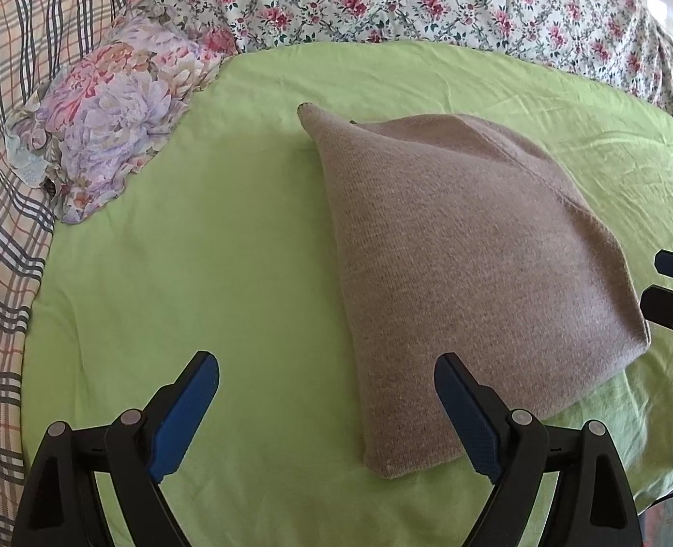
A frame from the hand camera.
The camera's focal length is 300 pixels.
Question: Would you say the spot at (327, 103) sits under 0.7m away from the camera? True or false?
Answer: true

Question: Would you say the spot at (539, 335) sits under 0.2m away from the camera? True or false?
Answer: true

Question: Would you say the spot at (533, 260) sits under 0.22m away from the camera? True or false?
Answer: true

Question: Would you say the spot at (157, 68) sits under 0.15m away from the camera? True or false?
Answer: false

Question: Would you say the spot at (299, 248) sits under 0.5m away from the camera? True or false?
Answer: true

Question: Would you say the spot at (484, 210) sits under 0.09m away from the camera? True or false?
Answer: false

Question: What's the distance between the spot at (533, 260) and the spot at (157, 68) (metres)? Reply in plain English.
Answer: I'd say 0.574m.

